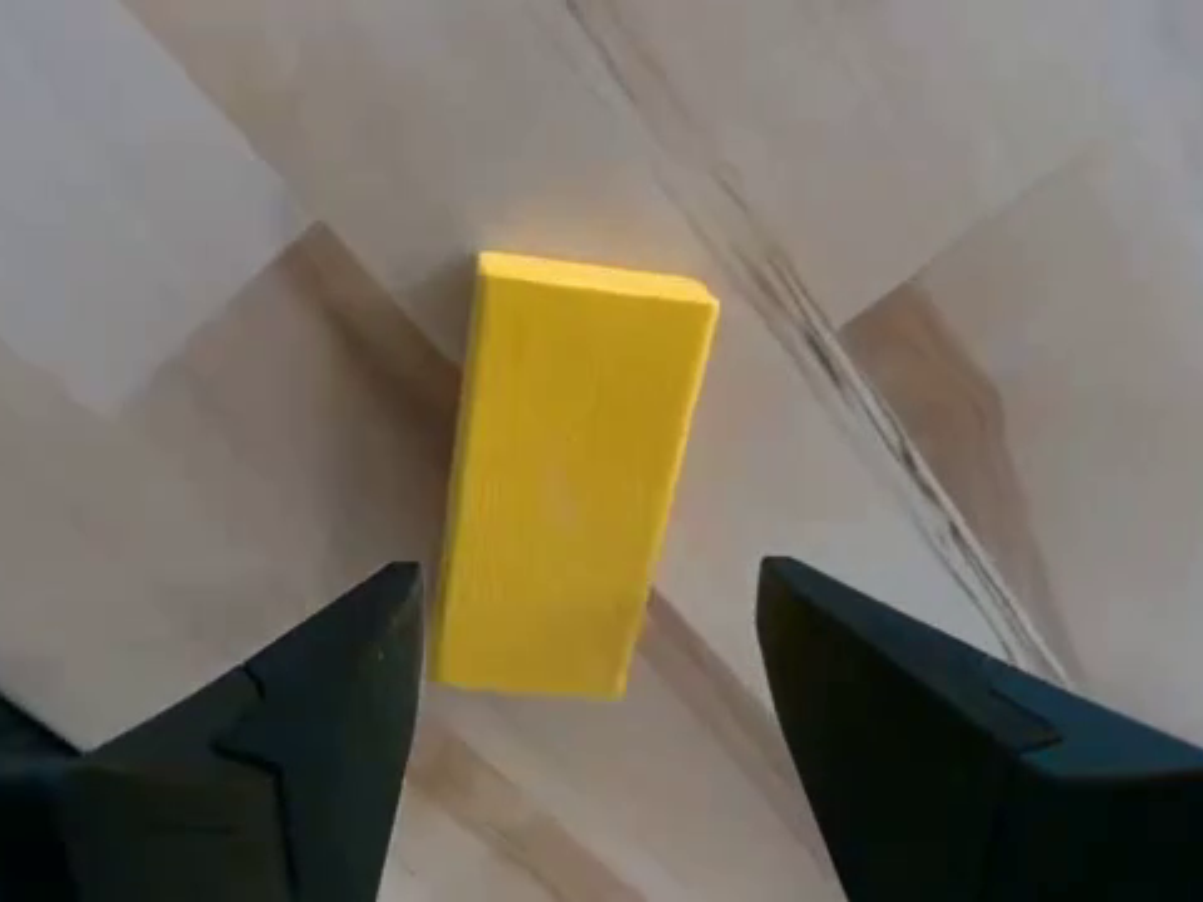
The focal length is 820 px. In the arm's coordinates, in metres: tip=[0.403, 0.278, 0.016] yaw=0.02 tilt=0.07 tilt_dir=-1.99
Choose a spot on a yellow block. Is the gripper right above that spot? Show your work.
Yellow block: at (592, 336)
Spot straight below the gripper: (599, 581)
Gap right in the picture ~ -0.002 m
Gap up in the picture ~ 0.034 m
Picture right, in the arm's axes = (cos(yaw), sin(yaw)) = (cos(0.02), sin(0.02)) = (1.000, 0.020)
Picture up, in the arm's axes = (-sin(yaw), cos(yaw)) = (-0.020, 1.000)
Move = gap right * picture right + gap up * picture up = -0.002 * (1.000, 0.020) + 0.034 * (-0.020, 1.000) = (-0.003, 0.034) m
New position = tip + move = (0.403, 0.278) + (-0.003, 0.034) = (0.400, 0.312) m
Distance to move = sqrt((-0.003)**2 + 0.034**2) = 0.034 m
Lined up (within 0.02 m)? 0.034 >= 0.02, so no
